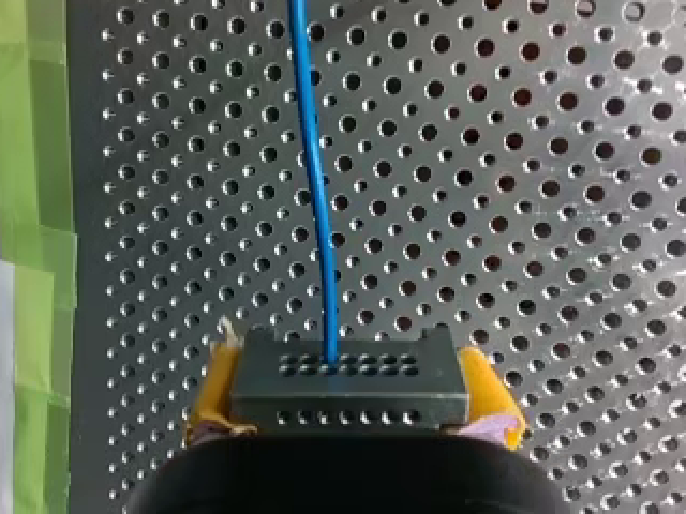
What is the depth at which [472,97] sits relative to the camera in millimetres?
308

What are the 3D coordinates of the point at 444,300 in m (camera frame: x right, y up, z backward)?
(0.053, -0.023, -0.334)

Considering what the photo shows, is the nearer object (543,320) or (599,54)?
(599,54)

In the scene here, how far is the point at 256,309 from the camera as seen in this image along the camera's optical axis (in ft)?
1.17

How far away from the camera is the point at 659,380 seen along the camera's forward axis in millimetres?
319

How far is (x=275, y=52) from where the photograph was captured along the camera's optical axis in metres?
0.32

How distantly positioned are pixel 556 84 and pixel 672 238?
89 mm

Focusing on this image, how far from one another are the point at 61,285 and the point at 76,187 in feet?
0.20

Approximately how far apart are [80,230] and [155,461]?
15.1 centimetres

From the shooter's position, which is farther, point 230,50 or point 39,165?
point 39,165

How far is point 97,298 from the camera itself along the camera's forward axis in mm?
379

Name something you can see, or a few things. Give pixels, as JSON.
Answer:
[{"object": "connector", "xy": [350, 388]}]

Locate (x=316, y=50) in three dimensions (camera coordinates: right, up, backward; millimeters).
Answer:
(-13, 100, -315)

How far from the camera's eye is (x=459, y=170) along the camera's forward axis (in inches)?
12.38

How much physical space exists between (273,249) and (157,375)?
113 millimetres

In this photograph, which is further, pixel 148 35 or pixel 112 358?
pixel 112 358

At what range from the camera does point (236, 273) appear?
13.96 inches

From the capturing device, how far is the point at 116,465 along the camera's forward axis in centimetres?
40.9
